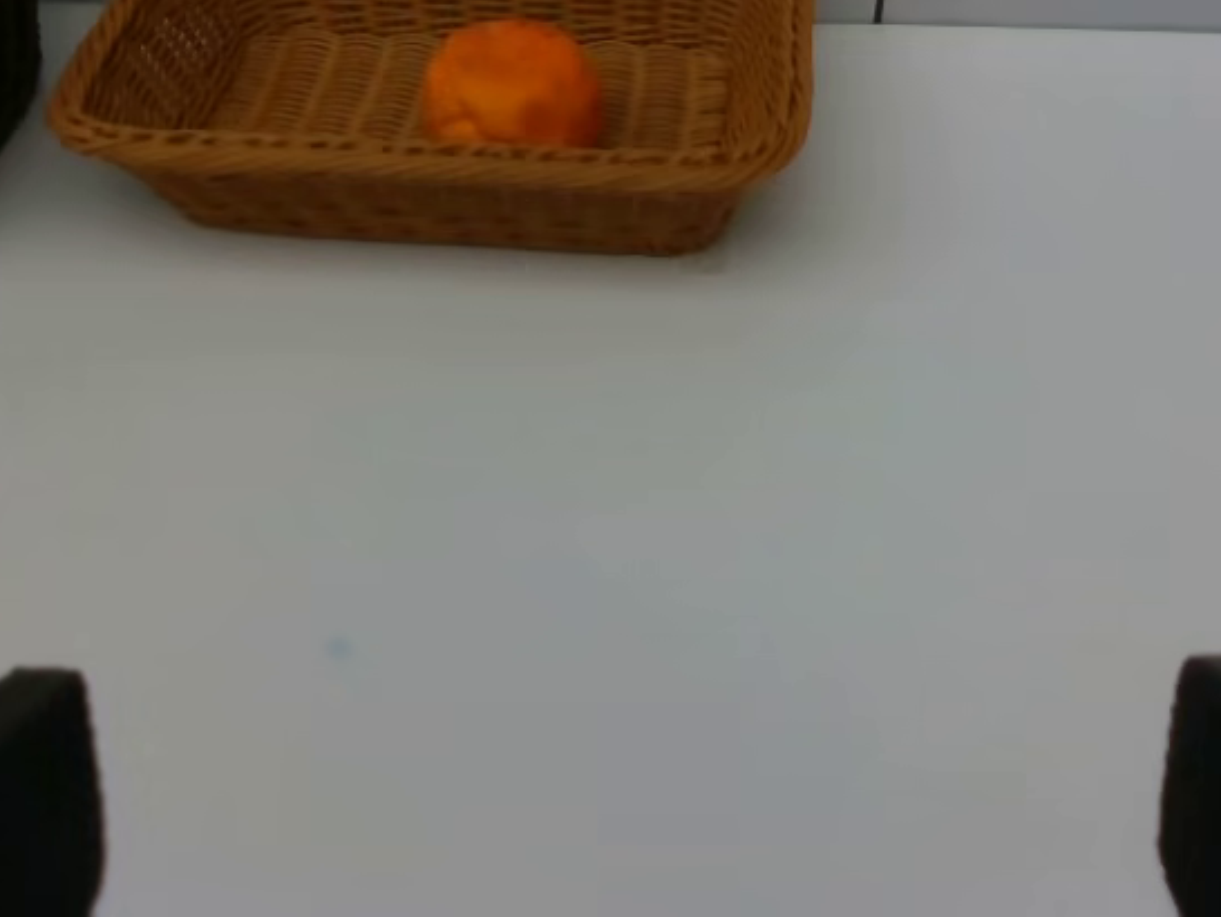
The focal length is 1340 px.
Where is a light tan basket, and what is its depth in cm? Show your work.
Pixel: (419, 202)
Edges: (67, 63), (813, 83)
Span in the image = √((813 - 67)² + (83 - 63)²) = 746 px
Actual span ≈ 29.7 cm
Distance from the camera = focal length × actual span / span in the image = 1340 × 29.7 / 746 = 53.3 cm
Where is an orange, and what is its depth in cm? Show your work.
Pixel: (515, 83)
Edges: (423, 83), (600, 83)
Span in the image = 600 - 423 = 177 px
Actual span ≈ 7.2 cm
Distance from the camera = focal length × actual span / span in the image = 1340 × 7.2 / 177 = 54.5 cm
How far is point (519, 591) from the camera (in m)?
0.45
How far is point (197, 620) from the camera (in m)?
0.44
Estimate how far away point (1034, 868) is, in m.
0.38
